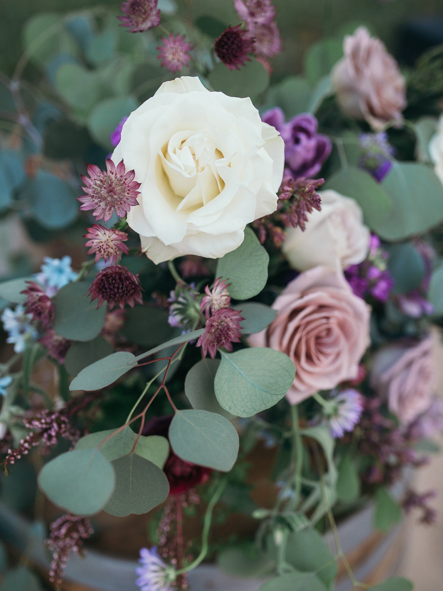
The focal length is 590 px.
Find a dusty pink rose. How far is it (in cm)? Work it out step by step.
Location: (317, 330)
Endpoints: (309, 395), (324, 266)
Size in the image = sqrt((324 - 309)**2 + (395 - 266)**2) = 130 px
Physical size ~ 7.8 cm
Depth = focal length * physical size / size in the image = 590 * 7.8 / 130 = 35.4 cm
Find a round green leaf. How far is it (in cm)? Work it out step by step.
Location: (253, 380)
Endpoints: (215, 395), (293, 363)
Size in the image = sqrt((293 - 215)**2 + (395 - 363)**2) = 84 px
Physical size ~ 4.1 cm
Depth = focal length * physical size / size in the image = 590 * 4.1 / 84 = 28.8 cm
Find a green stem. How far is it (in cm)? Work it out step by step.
Location: (206, 527)
Endpoints: (187, 572), (225, 475)
Size in the image = sqrt((225 - 187)**2 + (572 - 475)**2) = 104 px
Physical size ~ 6.4 cm
Depth = focal length * physical size / size in the image = 590 * 6.4 / 104 = 36.3 cm
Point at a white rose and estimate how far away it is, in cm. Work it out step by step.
Location: (199, 170)
Endpoints: (193, 253), (199, 80)
Size in the image = sqrt((199 - 193)**2 + (253 - 80)**2) = 173 px
Physical size ~ 8.3 cm
Depth = focal length * physical size / size in the image = 590 * 8.3 / 173 = 28.3 cm
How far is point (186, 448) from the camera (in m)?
0.274
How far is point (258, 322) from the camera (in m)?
0.320
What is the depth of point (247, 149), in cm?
28.4
